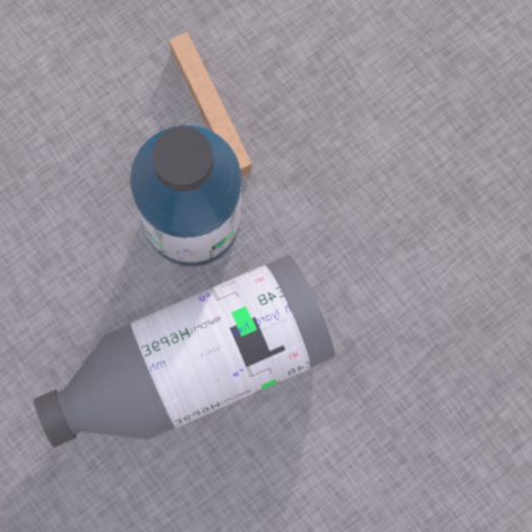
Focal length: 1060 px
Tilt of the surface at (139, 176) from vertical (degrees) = 31
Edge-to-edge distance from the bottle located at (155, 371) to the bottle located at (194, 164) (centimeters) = 2.0
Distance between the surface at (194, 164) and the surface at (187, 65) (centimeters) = 15.2
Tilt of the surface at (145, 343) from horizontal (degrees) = 27
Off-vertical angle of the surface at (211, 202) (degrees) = 31
